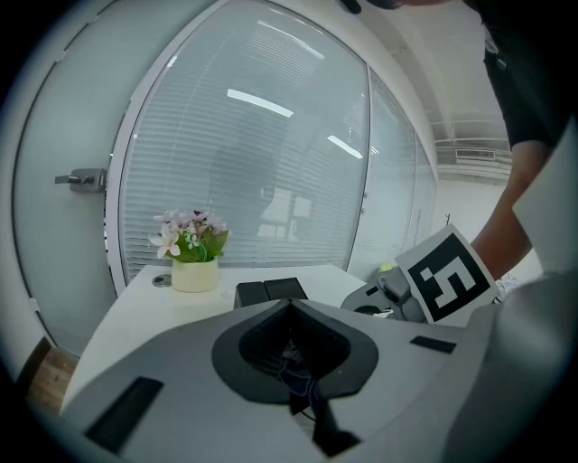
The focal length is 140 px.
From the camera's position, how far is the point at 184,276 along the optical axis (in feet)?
0.876

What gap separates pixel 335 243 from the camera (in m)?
0.716

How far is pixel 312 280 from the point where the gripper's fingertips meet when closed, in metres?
0.419

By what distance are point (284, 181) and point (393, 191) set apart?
0.958 m

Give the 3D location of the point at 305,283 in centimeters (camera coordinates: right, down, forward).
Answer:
(6.0, 18.3, 46.5)

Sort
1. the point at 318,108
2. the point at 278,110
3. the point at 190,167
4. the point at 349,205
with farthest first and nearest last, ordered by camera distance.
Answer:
the point at 349,205, the point at 318,108, the point at 278,110, the point at 190,167

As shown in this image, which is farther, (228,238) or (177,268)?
(228,238)

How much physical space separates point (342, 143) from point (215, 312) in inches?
33.10

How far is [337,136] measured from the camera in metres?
0.580

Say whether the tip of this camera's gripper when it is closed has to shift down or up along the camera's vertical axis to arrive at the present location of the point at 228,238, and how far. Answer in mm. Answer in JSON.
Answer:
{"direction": "up", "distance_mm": 31}

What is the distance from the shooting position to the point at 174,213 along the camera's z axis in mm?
257

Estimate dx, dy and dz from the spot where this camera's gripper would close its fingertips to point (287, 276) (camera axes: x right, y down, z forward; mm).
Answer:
(-12, 112, 387)

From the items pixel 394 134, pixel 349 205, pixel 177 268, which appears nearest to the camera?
pixel 177 268

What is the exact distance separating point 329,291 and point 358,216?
515 mm

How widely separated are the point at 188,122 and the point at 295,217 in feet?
1.732

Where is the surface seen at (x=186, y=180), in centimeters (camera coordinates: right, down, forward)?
(-32.3, -16.3, 35.8)

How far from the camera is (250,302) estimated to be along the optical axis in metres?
0.196

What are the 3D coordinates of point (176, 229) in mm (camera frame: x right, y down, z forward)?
(-242, -6, 247)

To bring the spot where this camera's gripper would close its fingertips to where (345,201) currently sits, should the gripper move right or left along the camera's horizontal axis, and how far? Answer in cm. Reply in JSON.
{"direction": "right", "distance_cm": 29.2}

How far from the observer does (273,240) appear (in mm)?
547

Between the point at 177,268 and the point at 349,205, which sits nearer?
the point at 177,268

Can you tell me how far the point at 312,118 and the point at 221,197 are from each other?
20.44 inches

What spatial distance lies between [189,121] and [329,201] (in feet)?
2.115

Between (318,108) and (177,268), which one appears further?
(318,108)

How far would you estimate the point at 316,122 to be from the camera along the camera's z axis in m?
0.516

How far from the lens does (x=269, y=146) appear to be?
1.495ft

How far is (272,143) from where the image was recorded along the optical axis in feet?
1.499
